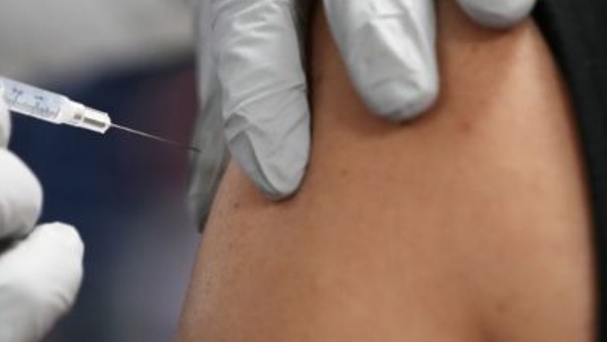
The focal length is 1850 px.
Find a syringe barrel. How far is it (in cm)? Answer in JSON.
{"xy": [48, 105], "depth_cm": 45.3}
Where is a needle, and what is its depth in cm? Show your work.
Location: (155, 138)
Edge pixels: (112, 126), (200, 152)
Span in pixels = √((200 − 112)² + (152 − 126)²) = 92 px
Actual span ≈ 2.3 cm
Depth = focal length × actual span ÷ span in pixels = 1850 × 2.3 ÷ 92 = 46.2 cm
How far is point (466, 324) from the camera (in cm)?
39.6
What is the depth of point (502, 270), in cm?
39.3
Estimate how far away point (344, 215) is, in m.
0.409
